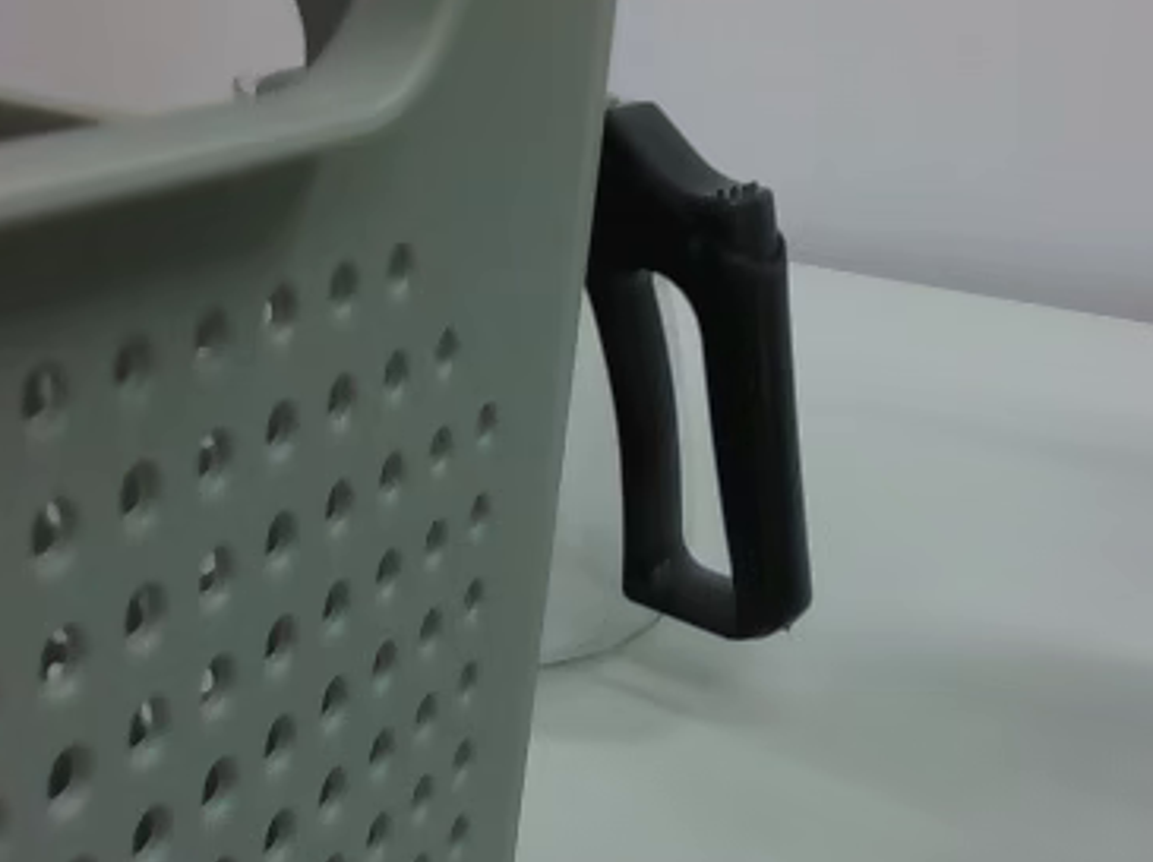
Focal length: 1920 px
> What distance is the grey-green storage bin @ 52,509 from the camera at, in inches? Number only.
5.6
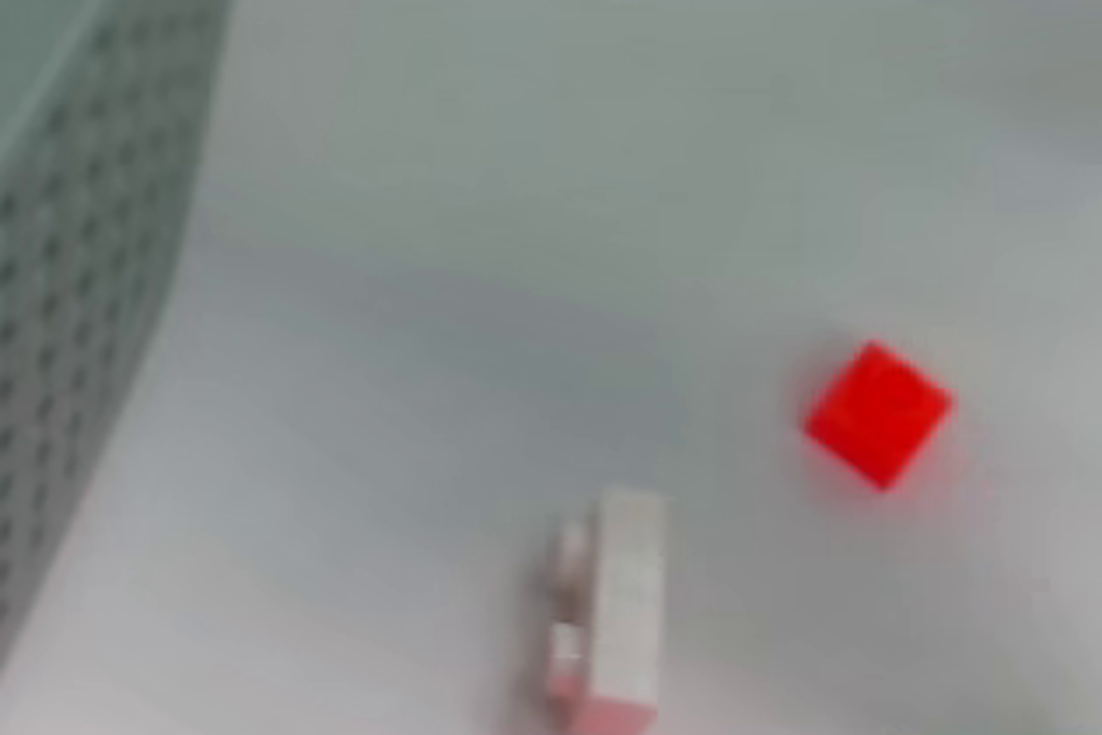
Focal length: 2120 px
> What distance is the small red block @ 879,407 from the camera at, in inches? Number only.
12.6
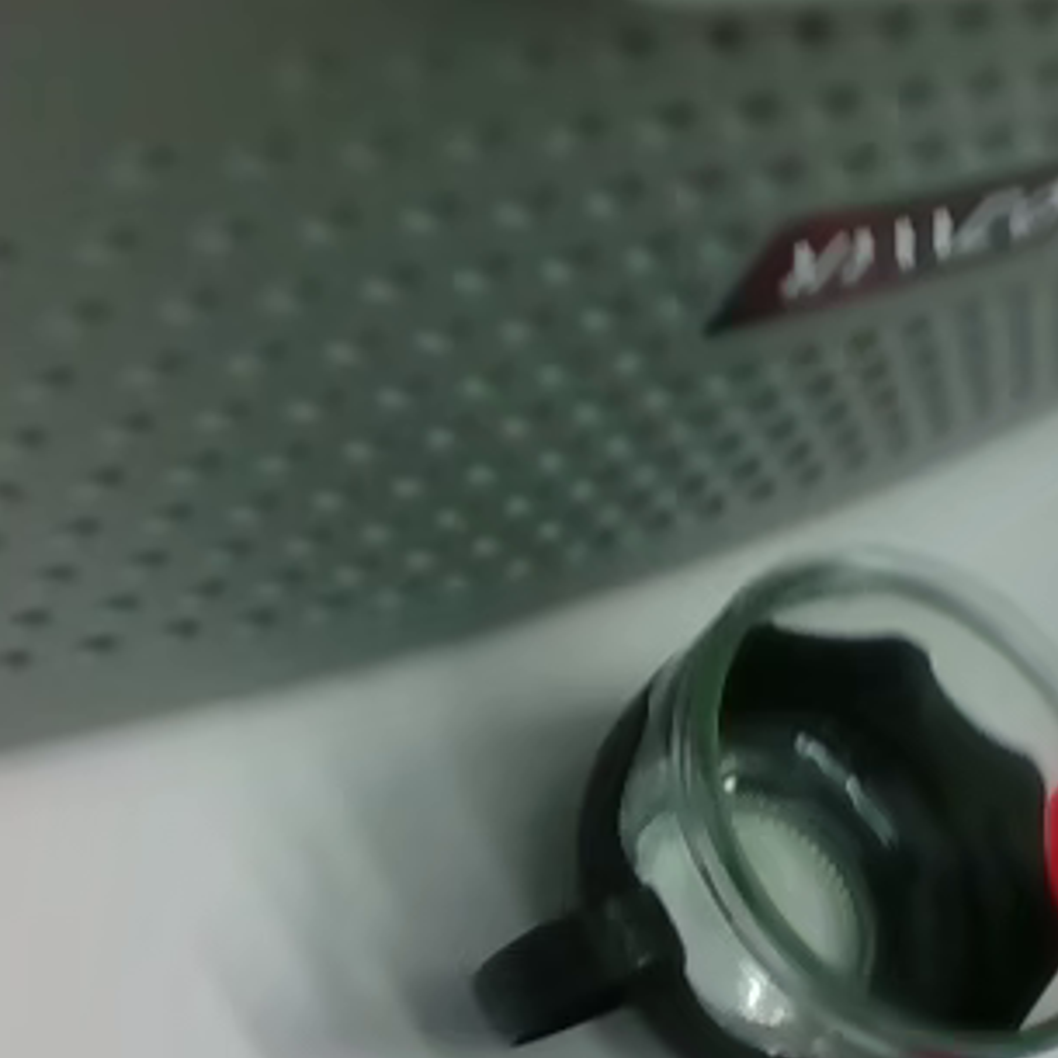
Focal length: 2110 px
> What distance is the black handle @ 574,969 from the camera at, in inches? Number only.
10.7
